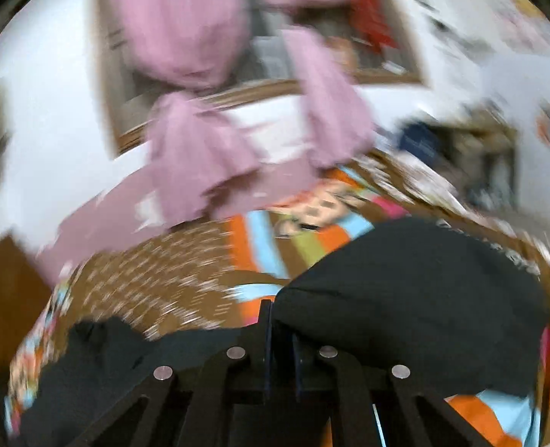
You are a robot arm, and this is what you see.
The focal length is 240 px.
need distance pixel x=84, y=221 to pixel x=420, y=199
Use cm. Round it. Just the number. 158
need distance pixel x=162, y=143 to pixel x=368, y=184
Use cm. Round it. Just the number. 88
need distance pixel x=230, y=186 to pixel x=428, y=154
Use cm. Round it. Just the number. 92
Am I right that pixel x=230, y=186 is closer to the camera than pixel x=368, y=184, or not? no
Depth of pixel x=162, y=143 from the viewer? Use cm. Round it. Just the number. 90
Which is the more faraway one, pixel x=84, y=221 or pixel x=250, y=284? pixel x=84, y=221
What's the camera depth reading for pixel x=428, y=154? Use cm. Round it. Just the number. 86
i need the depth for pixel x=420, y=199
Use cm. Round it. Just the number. 75
